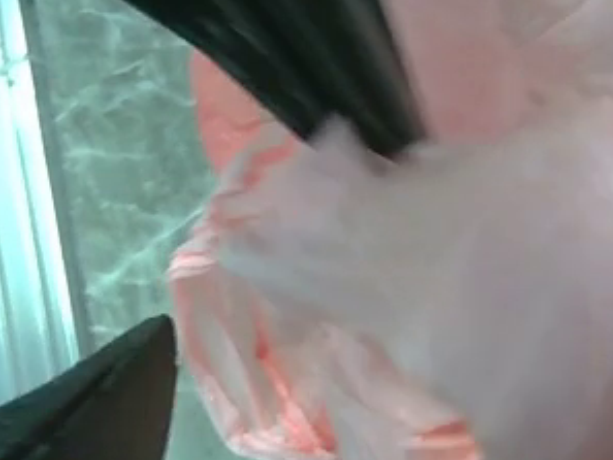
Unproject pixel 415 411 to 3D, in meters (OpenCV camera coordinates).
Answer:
(0.012, 0.019, 0.085)

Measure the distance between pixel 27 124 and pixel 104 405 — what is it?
35.2cm

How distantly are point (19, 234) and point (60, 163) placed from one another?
0.04 meters

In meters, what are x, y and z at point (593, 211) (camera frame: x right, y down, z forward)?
(0.032, -0.002, 0.089)

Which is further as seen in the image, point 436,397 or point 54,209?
point 54,209

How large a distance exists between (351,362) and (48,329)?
350 millimetres

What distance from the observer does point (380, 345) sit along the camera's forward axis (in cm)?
8.9

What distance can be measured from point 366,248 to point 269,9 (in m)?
0.03

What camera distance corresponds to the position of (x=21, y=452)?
0.09 metres

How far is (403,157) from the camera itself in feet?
0.35

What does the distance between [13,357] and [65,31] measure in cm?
17.0

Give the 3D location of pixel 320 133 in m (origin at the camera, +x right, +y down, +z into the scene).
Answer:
(0.002, -0.012, 0.104)

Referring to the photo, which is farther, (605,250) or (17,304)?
(17,304)

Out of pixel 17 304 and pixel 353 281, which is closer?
pixel 353 281

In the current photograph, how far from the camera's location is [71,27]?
421 millimetres

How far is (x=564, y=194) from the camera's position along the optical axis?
0.09m

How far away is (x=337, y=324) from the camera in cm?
9.3

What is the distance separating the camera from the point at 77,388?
0.11m

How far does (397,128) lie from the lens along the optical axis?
0.10 metres

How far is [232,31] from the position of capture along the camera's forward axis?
0.302 feet

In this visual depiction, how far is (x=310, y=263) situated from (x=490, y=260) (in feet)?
0.07
